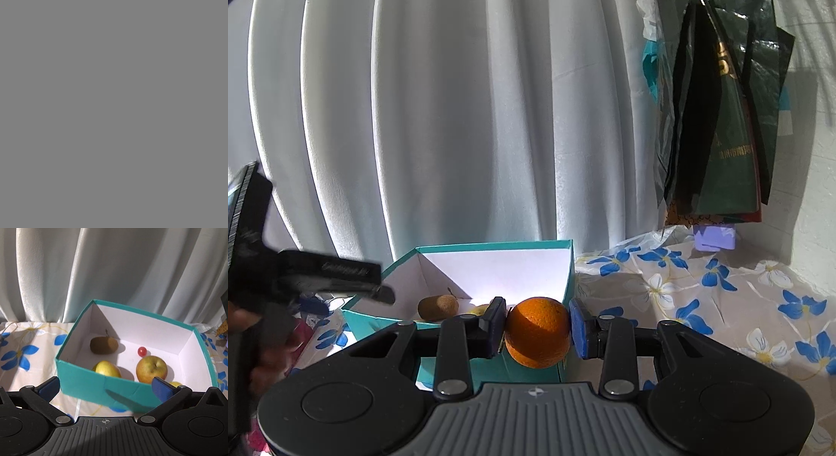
> 10 centimetres — is the box at column 104, row 389 closer than that to the camera?
A) No
B) Yes
A
> What distance is the point at column 93, row 302 from the camera at?
A) 34.5 centimetres
B) 16.5 centimetres
C) 150.3 centimetres
D) 72.0 centimetres
A
> Which is closer to the camera if you compare the point at column 209, row 269 and the point at column 41, row 232?
A) the point at column 41, row 232
B) the point at column 209, row 269
A
> Say how far the point at column 5, row 374 is from the box at column 104, row 389.
A) 23.9 centimetres
B) 6.6 centimetres
C) 3.5 centimetres
D) 12.6 centimetres
A
> Give the depth of the point at column 30, row 267 relative to the camera.
A) 50.5 centimetres
B) 26.8 centimetres
C) 95.3 centimetres
B
> Quick one: depth of the point at column 164, row 294?
A) 44.2 centimetres
B) 75.1 centimetres
A
> Give me the depth of the point at column 135, row 274.
A) 21.3 centimetres
B) 38.1 centimetres
B
